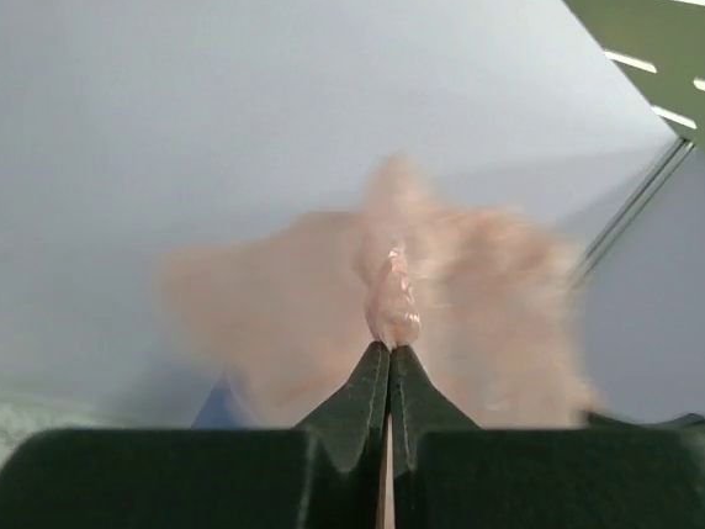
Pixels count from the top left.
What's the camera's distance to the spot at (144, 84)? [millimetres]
The camera is 654 mm from the spot at (144, 84).
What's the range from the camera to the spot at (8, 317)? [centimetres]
Looks like 75.4 cm.
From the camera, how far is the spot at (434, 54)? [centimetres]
It's about 74.0 cm away.
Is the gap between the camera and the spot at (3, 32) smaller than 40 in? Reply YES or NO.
YES
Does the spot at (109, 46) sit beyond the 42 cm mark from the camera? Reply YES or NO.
YES
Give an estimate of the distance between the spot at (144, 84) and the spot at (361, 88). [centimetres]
It comes to 27.3 cm.
